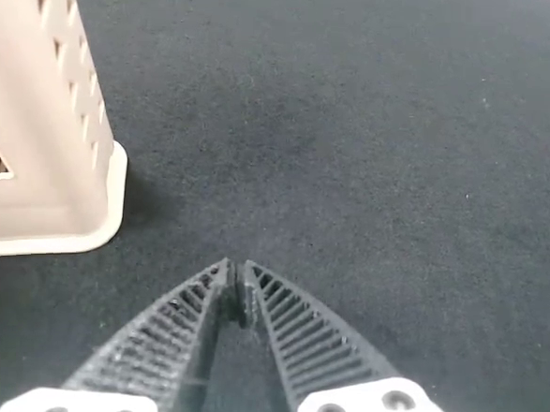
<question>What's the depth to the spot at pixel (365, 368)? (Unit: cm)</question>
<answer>9 centimetres.</answer>
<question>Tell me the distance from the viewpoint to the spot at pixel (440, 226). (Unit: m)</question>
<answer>0.22 metres.</answer>
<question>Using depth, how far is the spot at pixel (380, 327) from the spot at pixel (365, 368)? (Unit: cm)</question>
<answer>11 centimetres.</answer>
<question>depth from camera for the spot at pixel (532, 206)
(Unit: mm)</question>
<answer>238 millimetres.</answer>
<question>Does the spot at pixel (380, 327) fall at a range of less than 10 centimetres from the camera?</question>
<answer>No.</answer>
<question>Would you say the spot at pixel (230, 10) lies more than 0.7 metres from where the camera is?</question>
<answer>No.</answer>
